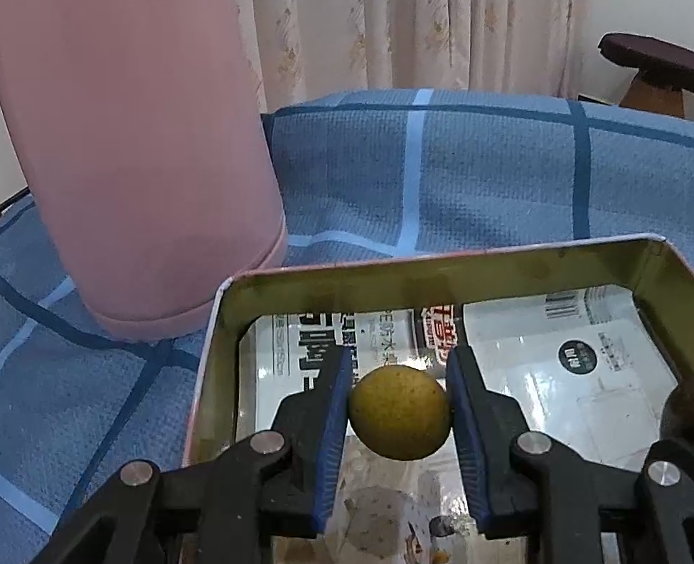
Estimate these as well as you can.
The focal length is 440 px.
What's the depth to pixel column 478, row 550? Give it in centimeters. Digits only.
12
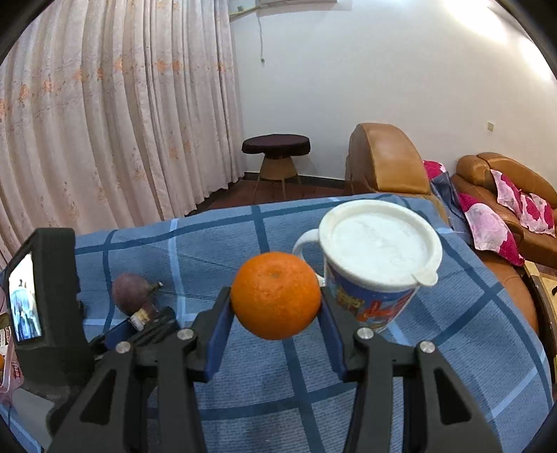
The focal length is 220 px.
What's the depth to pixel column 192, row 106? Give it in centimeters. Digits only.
152
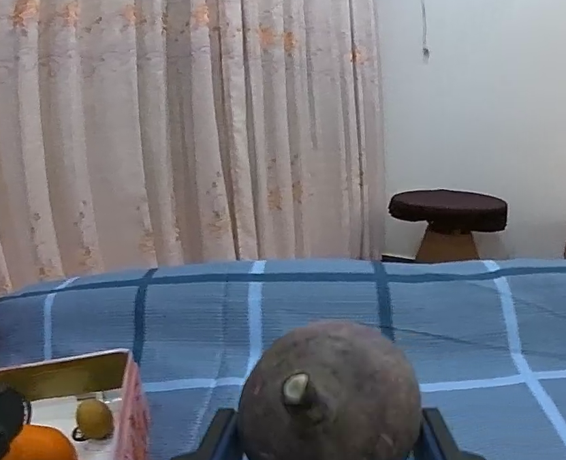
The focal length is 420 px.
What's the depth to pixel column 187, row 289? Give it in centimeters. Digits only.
35
